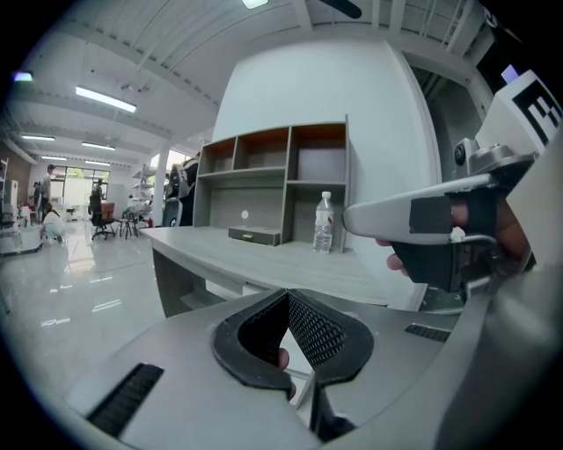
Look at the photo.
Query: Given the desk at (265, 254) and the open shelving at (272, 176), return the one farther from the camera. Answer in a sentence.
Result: That would be the open shelving.
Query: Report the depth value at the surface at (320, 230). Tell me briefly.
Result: 0.477 meters, roughly.
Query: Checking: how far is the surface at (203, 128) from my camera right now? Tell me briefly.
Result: 2.784 meters.
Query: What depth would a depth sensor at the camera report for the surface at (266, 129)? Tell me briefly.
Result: Roughly 0.584 meters.
